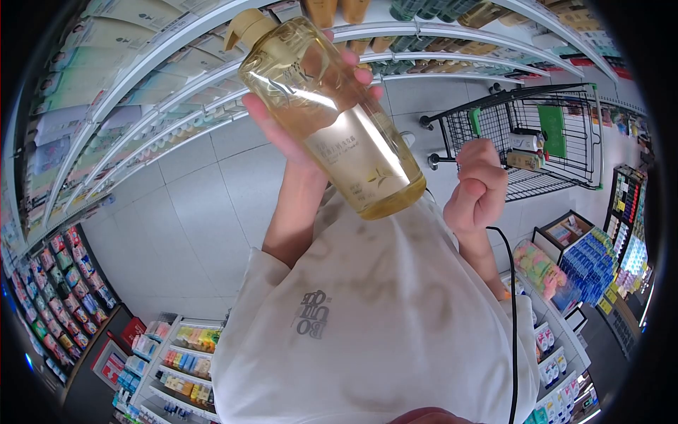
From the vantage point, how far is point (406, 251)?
0.251 metres

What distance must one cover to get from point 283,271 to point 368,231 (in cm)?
12.9

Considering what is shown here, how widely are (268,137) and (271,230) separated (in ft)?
0.494

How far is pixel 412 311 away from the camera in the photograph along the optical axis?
0.605ft

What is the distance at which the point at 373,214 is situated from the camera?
22.4 cm

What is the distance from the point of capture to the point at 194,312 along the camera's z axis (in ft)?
7.200

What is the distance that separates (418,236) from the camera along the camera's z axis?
28.1 centimetres

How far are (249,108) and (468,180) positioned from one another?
19.8cm

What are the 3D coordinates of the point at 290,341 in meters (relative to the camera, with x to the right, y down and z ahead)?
(-0.039, 0.122, 0.187)

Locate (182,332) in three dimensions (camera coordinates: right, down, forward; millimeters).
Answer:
(-2029, 1573, 2138)

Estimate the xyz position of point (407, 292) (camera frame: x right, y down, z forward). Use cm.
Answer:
(7.9, 7.7, 20.3)

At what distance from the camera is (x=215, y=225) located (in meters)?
1.572

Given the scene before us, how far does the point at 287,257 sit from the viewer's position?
1.052ft

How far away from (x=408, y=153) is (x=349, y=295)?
15.8 cm

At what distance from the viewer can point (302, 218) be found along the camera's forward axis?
0.971ft

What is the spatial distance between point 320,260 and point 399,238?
0.345ft

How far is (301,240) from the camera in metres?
0.320
